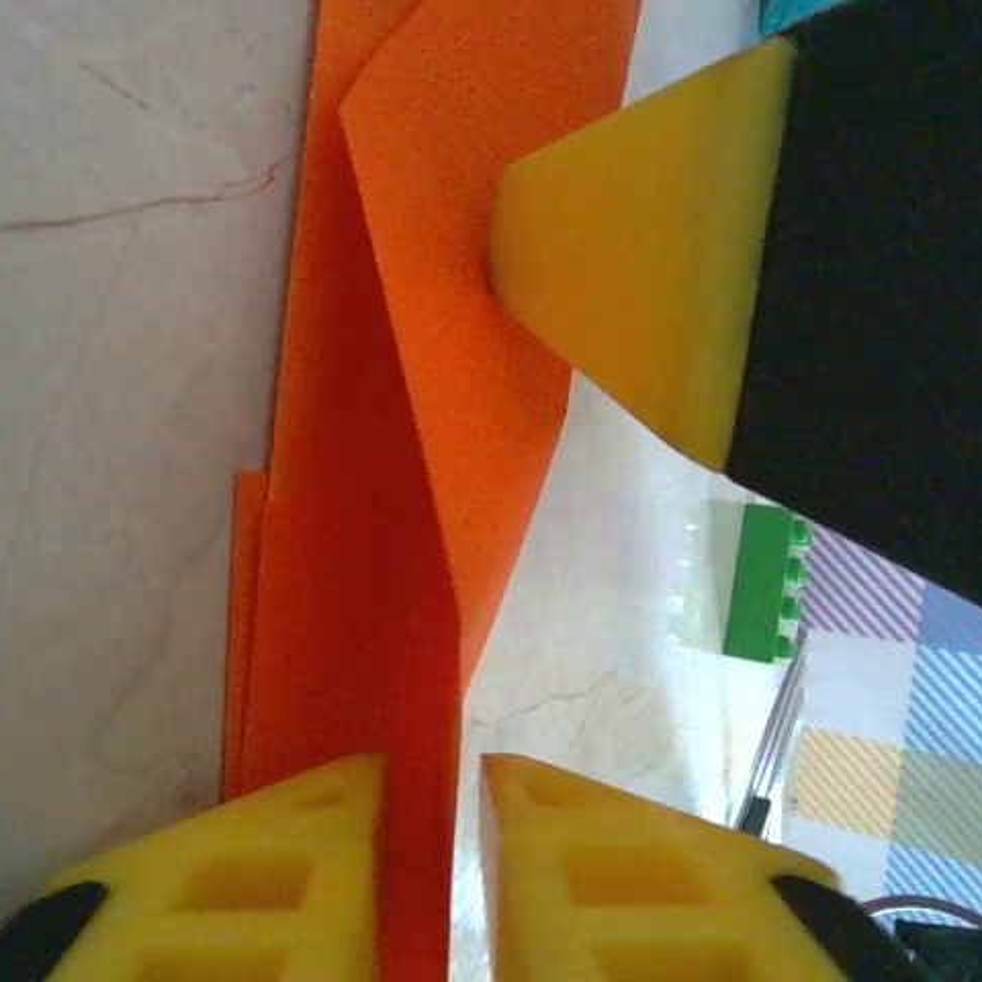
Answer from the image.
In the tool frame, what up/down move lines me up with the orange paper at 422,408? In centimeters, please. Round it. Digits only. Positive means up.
4

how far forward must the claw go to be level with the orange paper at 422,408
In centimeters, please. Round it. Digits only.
3

